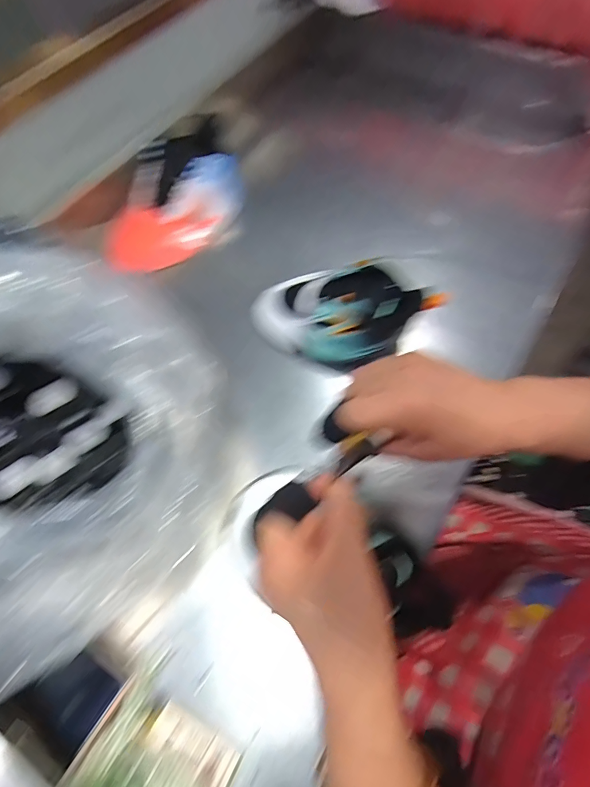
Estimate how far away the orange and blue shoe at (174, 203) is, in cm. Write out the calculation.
Edges: (103, 242), (240, 175)
True size across the line of sight ≈ 19.5 cm
Apparent size = √((240 − 103)² + (242 − 175)²) = 153 px
Focal length ≈ 420 px
Distance from the camera = focal length × true size / apparent size = 420 × 19.5 / 153 = 53.5 cm
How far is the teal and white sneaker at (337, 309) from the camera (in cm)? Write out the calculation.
Edges: (264, 338), (445, 294)
True size across the line of sight ≈ 20.0 cm
Apparent size = √((445 − 264)² + (338 − 294)²) = 186 px
Distance from the camera = focal length × true size / apparent size = 420 × 20.0 / 186 = 45.2 cm
